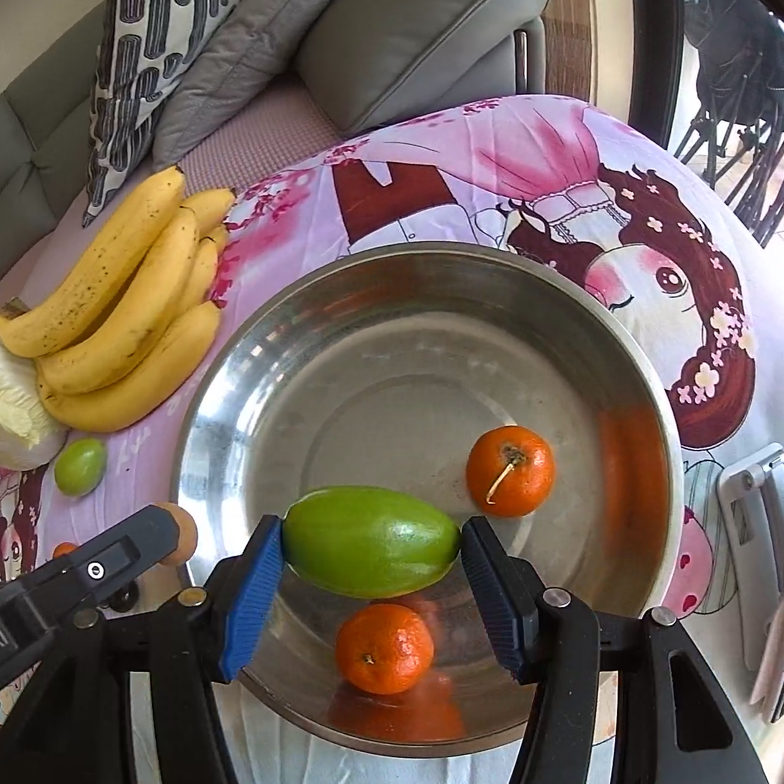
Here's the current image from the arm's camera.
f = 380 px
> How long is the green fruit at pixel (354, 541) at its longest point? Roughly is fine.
0.06 meters
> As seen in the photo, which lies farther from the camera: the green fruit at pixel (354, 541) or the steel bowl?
the steel bowl
